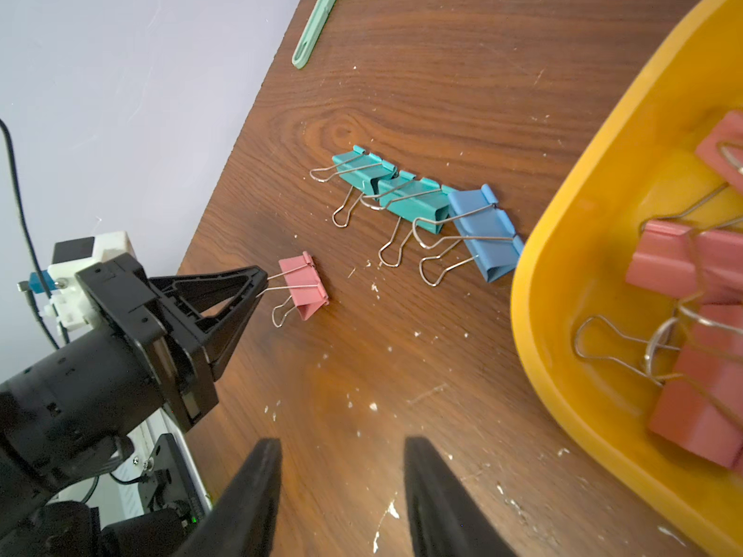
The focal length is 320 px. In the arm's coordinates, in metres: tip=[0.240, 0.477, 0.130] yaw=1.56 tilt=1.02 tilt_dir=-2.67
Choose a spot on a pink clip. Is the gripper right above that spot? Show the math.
Pink clip: at (670, 253)
Where the gripper would land: (449, 440)
Gap right in the picture ≈ 0.106 m
Gap up in the picture ≈ 0.071 m
Picture right, in the arm's axes = (cos(yaw), sin(yaw)) = (cos(1.56), sin(1.56)) = (0.011, 1.000)
Picture up, in the arm's axes = (-sin(yaw), cos(yaw)) = (-1.000, 0.011)
Move = gap right × picture right + gap up × picture up = 0.106 × (0.011, 1.000) + 0.071 × (-1.000, 0.011) = (-0.070, 0.107) m
Goal = tip + move = (0.240, 0.477) + (-0.070, 0.107) = (0.170, 0.584) m
Length of the move = √((-0.070)² + 0.107²) = 0.128 m
Lined up (within 0.02 m)? 0.128 ≥ 0.02, so no
